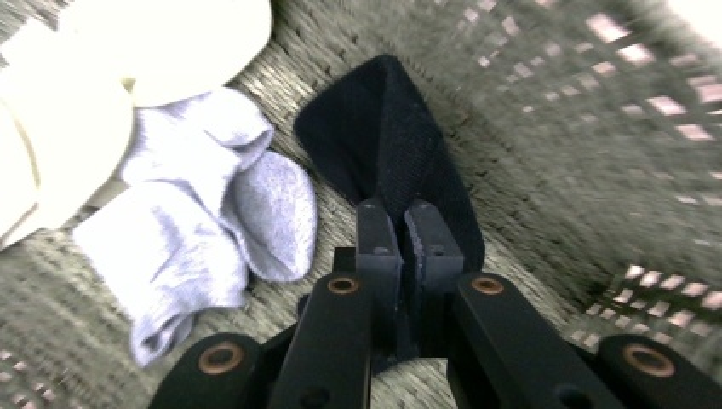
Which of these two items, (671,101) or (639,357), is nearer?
(639,357)

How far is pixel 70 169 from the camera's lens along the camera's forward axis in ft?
0.577

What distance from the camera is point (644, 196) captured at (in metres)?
0.138

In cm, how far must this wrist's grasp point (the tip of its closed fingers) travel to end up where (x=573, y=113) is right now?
7.8

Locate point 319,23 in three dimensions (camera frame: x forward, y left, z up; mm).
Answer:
(191, 21, 95)

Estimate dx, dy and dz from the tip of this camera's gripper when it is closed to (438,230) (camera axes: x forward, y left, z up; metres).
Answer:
(-0.021, -0.010, 0.002)

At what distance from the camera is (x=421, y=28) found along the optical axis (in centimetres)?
15.3

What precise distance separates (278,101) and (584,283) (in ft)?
0.624

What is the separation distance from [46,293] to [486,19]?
0.251 meters

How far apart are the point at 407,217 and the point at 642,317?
136mm

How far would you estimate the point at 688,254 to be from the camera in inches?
5.84

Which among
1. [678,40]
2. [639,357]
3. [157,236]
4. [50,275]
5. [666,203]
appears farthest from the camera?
[50,275]

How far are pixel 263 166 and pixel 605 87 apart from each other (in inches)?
5.69

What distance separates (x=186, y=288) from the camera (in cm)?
17.6

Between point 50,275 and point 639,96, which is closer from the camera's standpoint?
point 639,96

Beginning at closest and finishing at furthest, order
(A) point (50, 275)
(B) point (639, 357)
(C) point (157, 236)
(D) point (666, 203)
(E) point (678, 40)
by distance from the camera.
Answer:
(B) point (639, 357) → (E) point (678, 40) → (D) point (666, 203) → (C) point (157, 236) → (A) point (50, 275)

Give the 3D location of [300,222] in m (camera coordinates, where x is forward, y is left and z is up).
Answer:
(0.187, 0.030, -0.008)

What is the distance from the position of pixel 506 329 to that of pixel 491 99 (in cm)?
12.7

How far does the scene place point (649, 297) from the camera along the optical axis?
170 mm

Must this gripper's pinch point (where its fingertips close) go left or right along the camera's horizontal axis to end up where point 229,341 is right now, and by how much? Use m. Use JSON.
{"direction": "left", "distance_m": 0.030}

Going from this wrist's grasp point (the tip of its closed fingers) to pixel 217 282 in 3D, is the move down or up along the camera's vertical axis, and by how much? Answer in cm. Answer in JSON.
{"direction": "down", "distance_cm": 2.9}

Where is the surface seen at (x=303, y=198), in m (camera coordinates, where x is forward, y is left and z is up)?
(0.186, 0.028, 0.004)

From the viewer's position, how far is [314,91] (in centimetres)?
19.3

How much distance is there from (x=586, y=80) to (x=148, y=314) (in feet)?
0.638

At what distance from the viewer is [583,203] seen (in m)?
0.183

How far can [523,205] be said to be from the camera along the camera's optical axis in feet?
0.642

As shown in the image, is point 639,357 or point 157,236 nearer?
point 639,357
